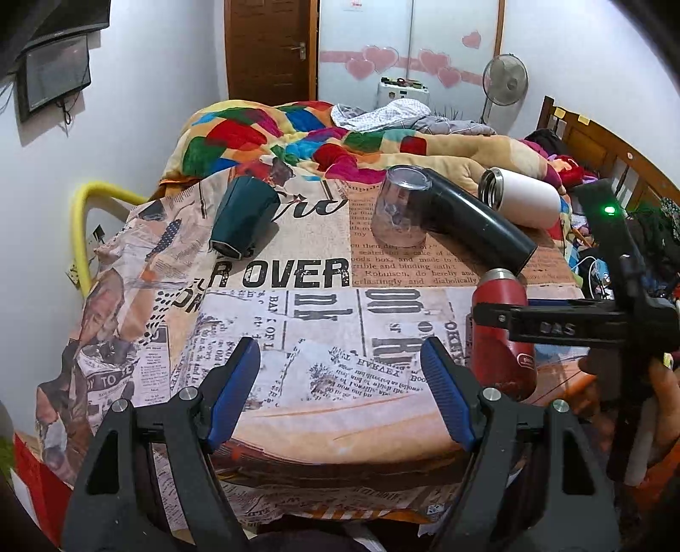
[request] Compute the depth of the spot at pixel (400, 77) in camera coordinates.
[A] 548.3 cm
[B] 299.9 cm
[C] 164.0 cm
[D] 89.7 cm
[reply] C
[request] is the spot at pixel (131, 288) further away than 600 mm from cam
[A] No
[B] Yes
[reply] A
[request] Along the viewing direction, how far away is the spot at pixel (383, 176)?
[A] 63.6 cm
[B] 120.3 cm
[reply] A
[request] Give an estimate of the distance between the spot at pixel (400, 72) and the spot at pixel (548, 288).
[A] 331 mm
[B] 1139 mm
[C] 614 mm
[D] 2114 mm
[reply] D
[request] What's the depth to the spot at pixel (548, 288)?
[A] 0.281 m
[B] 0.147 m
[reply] A
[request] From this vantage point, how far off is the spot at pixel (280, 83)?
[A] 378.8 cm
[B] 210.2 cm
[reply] B
